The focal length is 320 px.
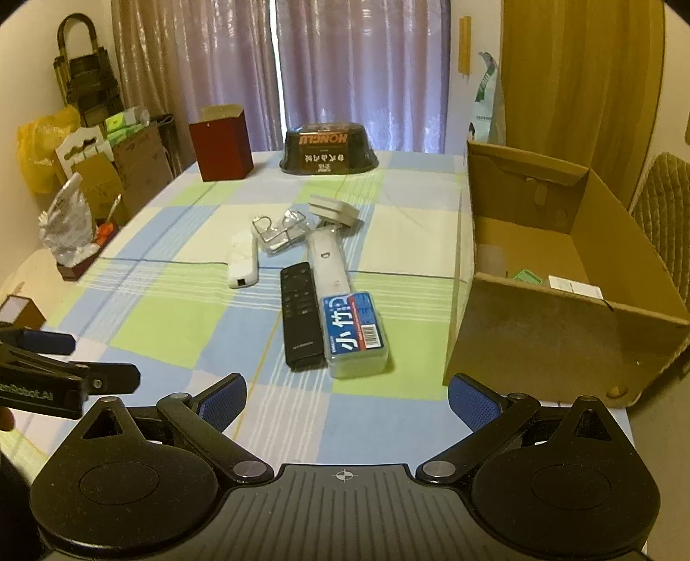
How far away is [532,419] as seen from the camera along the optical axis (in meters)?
0.07

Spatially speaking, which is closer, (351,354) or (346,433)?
(346,433)

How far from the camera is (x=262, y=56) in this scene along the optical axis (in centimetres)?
119.3

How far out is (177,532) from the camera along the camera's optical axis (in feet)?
0.12

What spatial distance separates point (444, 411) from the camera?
261 mm

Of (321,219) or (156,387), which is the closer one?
(156,387)

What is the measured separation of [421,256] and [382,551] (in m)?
0.41

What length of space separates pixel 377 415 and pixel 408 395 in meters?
0.03

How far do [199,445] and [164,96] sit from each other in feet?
6.89

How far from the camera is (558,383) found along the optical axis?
230 mm

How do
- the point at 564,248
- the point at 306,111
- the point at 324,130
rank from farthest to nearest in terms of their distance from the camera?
the point at 306,111
the point at 324,130
the point at 564,248

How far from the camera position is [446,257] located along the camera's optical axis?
416mm

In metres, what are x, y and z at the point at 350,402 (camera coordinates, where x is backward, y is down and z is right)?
(-0.274, 0.091, 0.005)

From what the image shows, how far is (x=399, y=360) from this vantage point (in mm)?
305

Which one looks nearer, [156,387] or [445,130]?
[156,387]

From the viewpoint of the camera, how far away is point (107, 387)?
14.2cm

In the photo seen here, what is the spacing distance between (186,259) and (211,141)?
296mm

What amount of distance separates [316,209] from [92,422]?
1.373 ft

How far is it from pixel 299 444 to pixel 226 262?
11.16 inches

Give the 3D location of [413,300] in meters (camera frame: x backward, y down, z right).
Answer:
(-0.362, 0.002, 0.079)

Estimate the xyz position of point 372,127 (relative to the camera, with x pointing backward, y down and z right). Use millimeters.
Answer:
(-1436, -846, 141)

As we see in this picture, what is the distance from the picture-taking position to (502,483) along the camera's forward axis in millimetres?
49

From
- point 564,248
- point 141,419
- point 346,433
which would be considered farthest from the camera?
point 564,248
